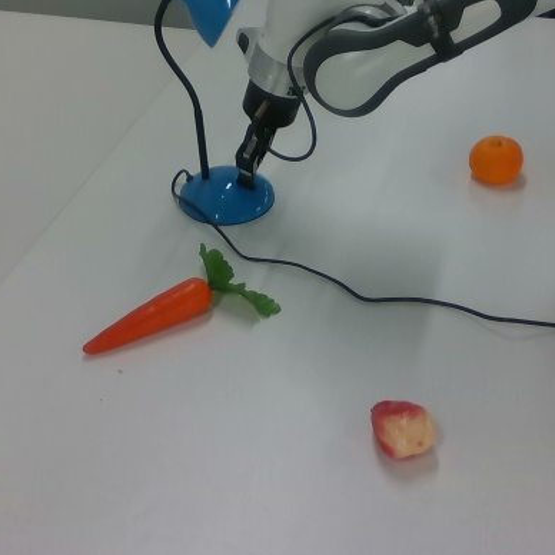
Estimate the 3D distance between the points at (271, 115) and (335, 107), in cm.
15.8
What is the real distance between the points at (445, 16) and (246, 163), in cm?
35.3
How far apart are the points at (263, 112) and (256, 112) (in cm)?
1.1
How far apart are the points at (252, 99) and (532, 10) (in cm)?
37.0
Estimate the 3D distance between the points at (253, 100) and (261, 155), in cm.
9.3
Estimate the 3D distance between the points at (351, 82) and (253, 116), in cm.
21.0
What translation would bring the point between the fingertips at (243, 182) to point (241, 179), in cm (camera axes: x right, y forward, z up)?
-0.4, -2.1, 0.3
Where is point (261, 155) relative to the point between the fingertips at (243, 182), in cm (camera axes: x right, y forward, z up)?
2.3, -6.1, 3.4
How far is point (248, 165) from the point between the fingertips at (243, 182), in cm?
9.2
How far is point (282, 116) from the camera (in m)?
1.124
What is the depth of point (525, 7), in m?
0.879
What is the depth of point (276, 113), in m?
1.119
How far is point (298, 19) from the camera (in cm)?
102.0
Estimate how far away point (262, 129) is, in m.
1.136
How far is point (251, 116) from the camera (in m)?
1.134
